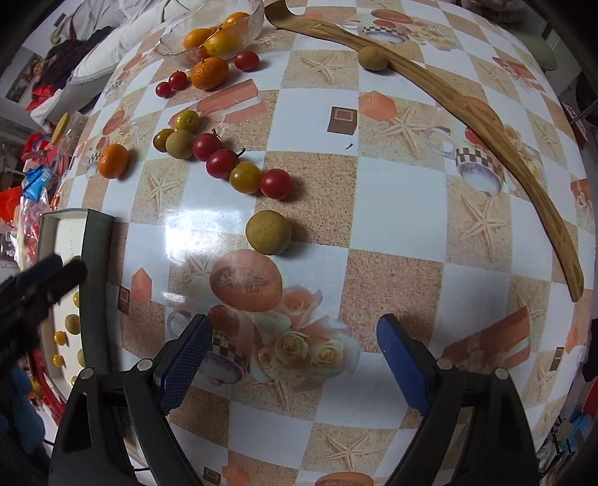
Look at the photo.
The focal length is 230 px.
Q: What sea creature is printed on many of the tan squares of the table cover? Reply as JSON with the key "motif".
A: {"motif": "starfish"}
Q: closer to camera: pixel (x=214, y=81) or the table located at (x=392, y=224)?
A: The table located at (x=392, y=224)
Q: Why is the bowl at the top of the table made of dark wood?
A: It isn't; the bowl is clear and see-through.
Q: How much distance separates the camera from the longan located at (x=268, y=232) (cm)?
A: 12.9 cm
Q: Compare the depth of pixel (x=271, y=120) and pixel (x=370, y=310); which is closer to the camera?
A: Pixel (x=370, y=310)
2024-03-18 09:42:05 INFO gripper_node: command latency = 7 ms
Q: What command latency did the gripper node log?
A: 7 ms
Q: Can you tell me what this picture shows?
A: A gripper's two fingers reach over a round table with a patterned cover, where small fruits, a glass bowl of orange fruit, a long wooden utensil and an open box are laid out.
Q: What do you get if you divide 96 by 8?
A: 12
